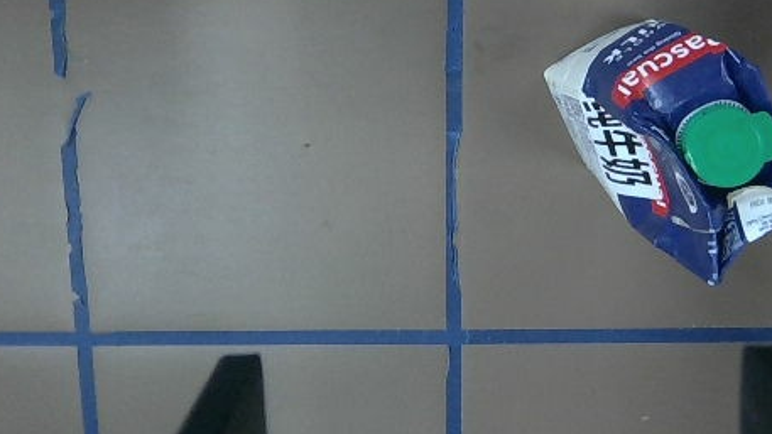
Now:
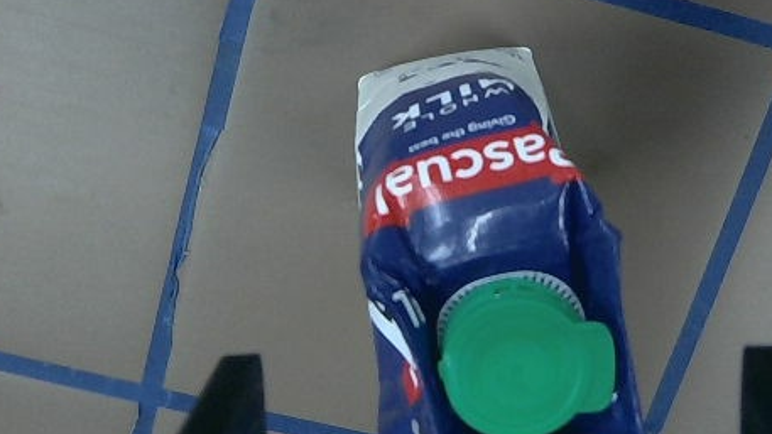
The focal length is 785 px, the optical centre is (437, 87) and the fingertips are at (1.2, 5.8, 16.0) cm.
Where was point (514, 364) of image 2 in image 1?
[724, 144]
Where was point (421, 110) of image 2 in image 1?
[621, 49]
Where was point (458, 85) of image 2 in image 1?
[636, 31]
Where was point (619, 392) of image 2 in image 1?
out of view
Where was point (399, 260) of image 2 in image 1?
[647, 113]
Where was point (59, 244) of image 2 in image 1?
[371, 241]
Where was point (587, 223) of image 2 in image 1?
[739, 68]
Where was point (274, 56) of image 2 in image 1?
[484, 72]
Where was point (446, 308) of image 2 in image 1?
[679, 129]
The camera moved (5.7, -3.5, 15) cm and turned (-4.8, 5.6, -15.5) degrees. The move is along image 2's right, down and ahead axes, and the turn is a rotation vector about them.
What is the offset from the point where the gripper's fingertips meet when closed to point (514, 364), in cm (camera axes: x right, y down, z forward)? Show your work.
Match in image 1: (724, 144)
Lens distortion: small
With the camera's turn undone = (724, 144) rotated by (4.8, -5.6, 15.5) degrees = (623, 140)
Shift in y = 140 - 364 = -224 px
Pixels from centre = 140 - 87 = 53 px
Depth = (focal length * move down - pixels from centre * move ahead) / shift = (785 * (-3.5) - 53 * 15) / (-224) = (-2747.5 - 795) / (-224) = -3542.5 / (-224) = 15.8 cm
Right of the camera = (x - centre x) * depth / focal length = (514 - 437) * 15.8 / 785 = 1.5 cm
Down from the camera = (y - centre y) * depth / focal length = (364 - 87) * 15.8 / 785 = 5.6 cm
From the fingertips = (right, down, depth) - fingertips = (1.5, 5.6, 15.8) - (1.2, 5.8, 16.0) = (0.3, -0.2, -0.2) cm
Between the fingers? yes
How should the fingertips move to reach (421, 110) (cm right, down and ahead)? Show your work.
Match in image 1: (621, 49)
Lens distortion: small
With the camera's turn undone = (621, 49) rotated by (4.8, -5.6, 15.5) degrees = (555, 25)
Shift in x = 555 - 421 = 134 px
Pixels from centre = 555 - 437 = 118 px
Depth = (focal length * move right - pixels from centre * move ahead) / shift = (785 * 5.7 - 118 * 15) / 134 = (4474.5 - 1770) / 134 = 2704.5 / 134 = 20.2 cm
Right of the camera = (x - centre x) * depth / focal length = (421 - 437) * 20.2 / 785 = -0.4 cm
Down from the camera = (y - centre y) * depth / focal length = (110 - 87) * 20.2 / 785 = 0.6 cm
From the fingertips = (right, down, depth) - fingertips = (-0.4, 0.6, 20.2) - (1.2, 5.8, 16.0) = (-1.6, -5.2, 4.2) cm
Between the fingers? no
